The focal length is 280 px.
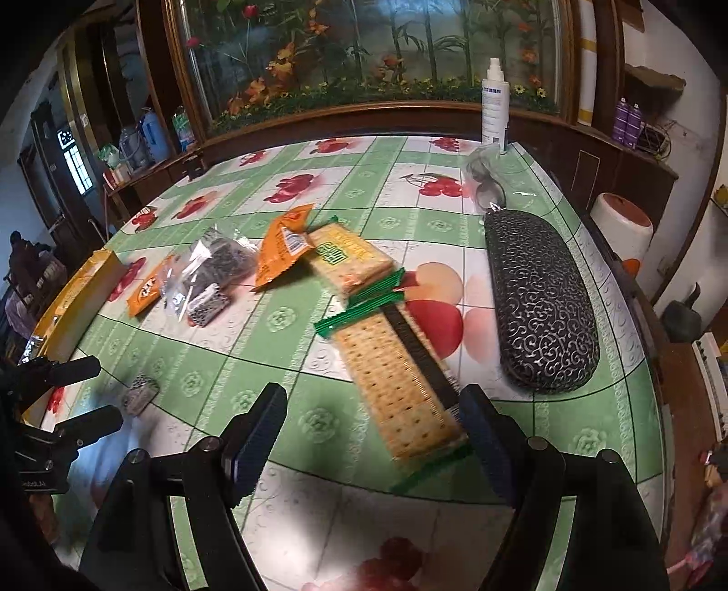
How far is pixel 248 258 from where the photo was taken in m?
0.224

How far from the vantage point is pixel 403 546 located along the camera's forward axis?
0.096 m

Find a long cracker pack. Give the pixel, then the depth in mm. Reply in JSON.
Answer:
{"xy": [396, 378], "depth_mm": 135}

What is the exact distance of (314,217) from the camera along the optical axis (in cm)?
28.4

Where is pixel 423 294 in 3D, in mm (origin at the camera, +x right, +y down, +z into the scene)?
(37, -13, 194)

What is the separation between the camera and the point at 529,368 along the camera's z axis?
0.380 feet

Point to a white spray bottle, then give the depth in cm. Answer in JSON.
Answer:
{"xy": [496, 107], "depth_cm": 31.5}

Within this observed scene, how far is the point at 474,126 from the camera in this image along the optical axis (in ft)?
2.907

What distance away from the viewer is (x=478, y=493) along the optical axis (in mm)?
108

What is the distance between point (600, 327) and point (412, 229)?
0.585 feet

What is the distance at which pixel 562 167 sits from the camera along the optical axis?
882mm

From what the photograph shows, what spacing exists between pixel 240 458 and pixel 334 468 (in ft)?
0.239

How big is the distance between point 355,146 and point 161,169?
137.7 centimetres

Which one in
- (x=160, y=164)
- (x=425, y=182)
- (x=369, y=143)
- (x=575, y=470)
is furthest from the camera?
(x=160, y=164)

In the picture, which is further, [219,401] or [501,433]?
[219,401]

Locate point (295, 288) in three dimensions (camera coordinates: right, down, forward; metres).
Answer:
(-0.059, -0.019, 0.214)

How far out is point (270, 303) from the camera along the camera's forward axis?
0.207 m

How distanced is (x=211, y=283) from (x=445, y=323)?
184 millimetres

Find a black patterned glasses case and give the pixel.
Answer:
(542,300)
